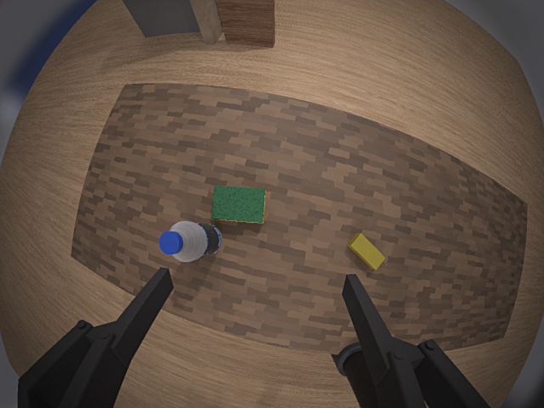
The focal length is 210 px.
the block at (366,251) depth estimate: 14.7 inches
depth of the bottle at (191,241): 10.7 inches
proximity winner the spot at pixel (407,32) vs the spot at pixel (501,233): The spot at pixel (501,233)
farther from camera (the spot at pixel (325,85) vs the spot at pixel (456,235)): The spot at pixel (325,85)
dist the block at (366,251) to the spot at pixel (325,85): 50.0 inches
